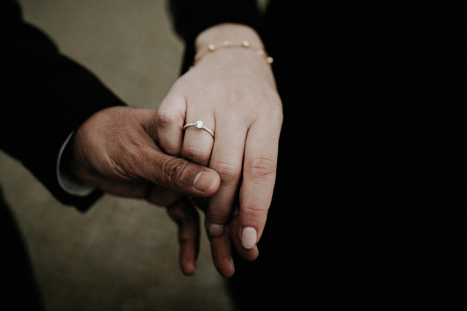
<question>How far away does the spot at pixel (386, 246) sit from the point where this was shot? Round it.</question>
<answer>8 inches</answer>
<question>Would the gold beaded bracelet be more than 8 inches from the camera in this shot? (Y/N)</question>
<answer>Y</answer>
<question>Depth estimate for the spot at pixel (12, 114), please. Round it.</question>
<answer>10 inches</answer>
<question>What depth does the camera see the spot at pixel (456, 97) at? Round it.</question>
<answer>8 inches</answer>
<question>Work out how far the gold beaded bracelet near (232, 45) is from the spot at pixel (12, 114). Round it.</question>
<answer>6 inches</answer>
